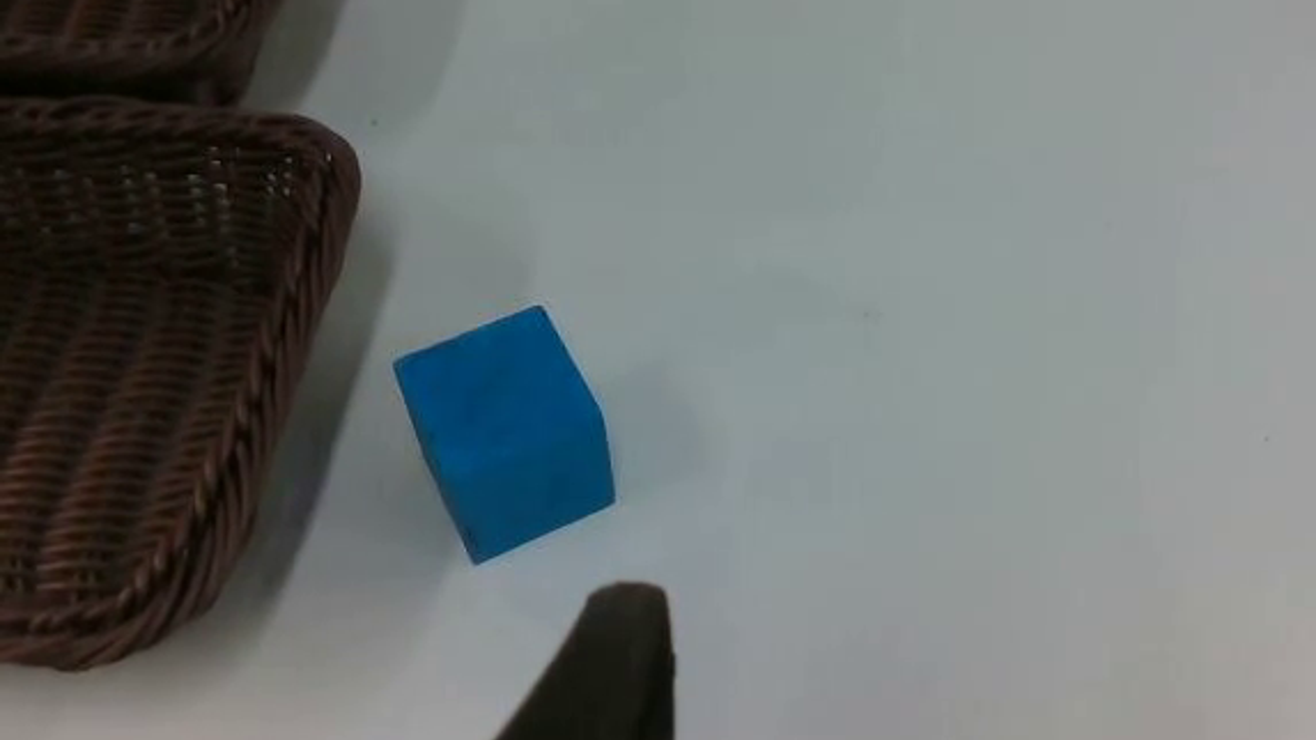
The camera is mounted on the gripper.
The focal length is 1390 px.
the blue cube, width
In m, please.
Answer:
The blue cube measures 0.052 meters across.
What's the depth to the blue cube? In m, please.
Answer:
The blue cube has a depth from the camera of 0.406 meters.
